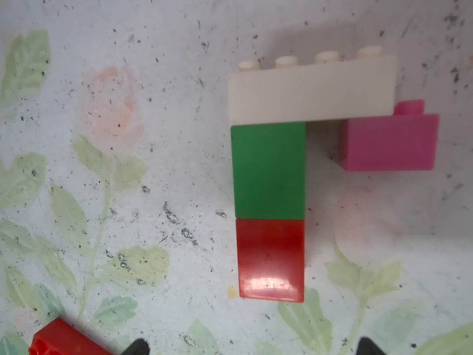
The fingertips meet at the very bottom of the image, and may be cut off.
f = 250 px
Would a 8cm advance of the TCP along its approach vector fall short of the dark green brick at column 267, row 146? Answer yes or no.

no

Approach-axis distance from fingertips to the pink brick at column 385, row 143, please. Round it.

3cm.

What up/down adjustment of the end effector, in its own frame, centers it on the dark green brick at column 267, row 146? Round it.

That's 6cm up, gripper frame.

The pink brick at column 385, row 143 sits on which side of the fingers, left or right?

Right for the pink brick at column 385, row 143.

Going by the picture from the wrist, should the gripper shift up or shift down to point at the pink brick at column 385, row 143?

Camera frame says up.

